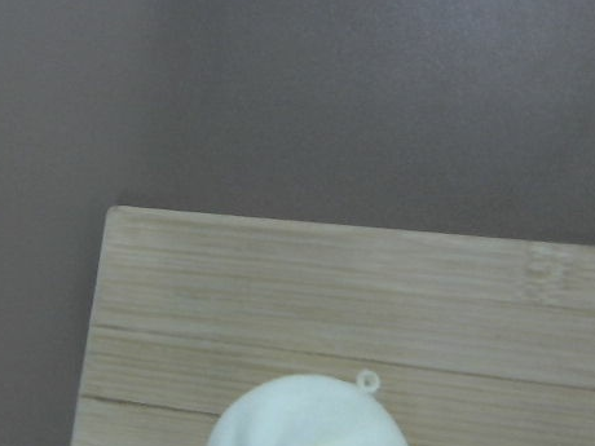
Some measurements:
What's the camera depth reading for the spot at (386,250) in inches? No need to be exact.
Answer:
8
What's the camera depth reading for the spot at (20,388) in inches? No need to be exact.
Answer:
9
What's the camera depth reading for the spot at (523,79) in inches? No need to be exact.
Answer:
8
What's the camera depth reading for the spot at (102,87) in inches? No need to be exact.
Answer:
9
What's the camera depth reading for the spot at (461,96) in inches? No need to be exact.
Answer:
8
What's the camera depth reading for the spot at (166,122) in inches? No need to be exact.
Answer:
9
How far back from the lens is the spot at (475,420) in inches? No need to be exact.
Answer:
7
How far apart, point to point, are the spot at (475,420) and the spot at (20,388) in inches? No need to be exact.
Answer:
6
